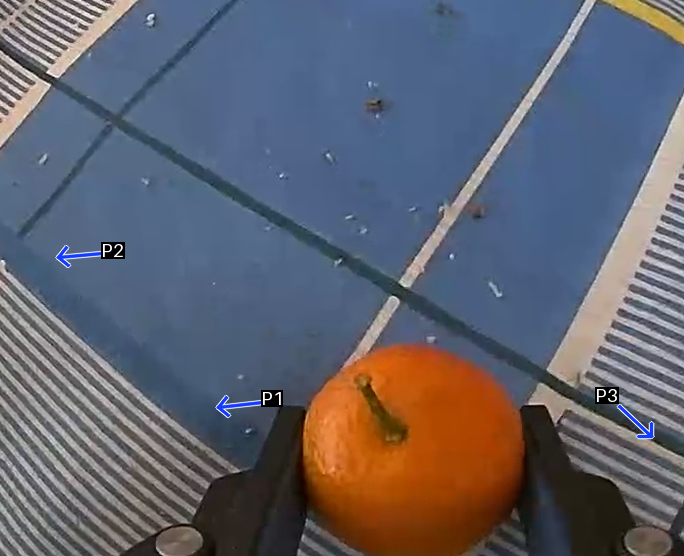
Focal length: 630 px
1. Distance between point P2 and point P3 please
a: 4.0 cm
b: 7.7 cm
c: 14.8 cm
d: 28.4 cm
c
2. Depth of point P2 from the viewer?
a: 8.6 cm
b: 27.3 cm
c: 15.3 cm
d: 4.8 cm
c
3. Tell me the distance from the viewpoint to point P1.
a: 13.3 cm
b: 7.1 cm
a
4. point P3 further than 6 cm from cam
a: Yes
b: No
a
